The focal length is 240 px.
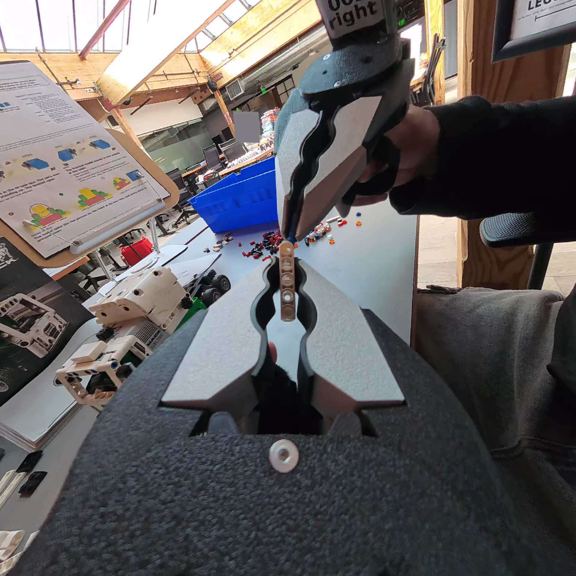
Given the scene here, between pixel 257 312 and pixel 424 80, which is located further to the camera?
pixel 424 80

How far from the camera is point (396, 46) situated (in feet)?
0.503

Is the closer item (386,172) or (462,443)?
(462,443)

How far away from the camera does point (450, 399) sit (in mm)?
65

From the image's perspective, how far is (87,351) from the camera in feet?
0.674

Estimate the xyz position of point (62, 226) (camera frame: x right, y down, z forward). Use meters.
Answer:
(-0.443, -0.122, 0.476)

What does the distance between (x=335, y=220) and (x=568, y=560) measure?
422 millimetres

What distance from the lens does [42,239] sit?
45.5 centimetres

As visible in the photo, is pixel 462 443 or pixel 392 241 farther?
pixel 392 241

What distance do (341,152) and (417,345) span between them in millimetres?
323

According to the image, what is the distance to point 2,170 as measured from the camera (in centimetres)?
46.1

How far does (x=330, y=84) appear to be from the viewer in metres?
0.166

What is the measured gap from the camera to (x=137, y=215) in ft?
1.764

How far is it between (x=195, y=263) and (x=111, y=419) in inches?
19.67

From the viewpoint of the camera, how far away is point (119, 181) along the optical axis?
55.5cm

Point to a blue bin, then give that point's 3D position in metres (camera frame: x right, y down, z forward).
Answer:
(240, 199), at (-0.107, -0.200, 0.545)

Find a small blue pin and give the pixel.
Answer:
(290, 239)

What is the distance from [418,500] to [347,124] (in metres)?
0.174

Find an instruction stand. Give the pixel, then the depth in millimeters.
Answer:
(62, 162), 513 millimeters

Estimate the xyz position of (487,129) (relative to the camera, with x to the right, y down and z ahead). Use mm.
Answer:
(178, -142, 216)
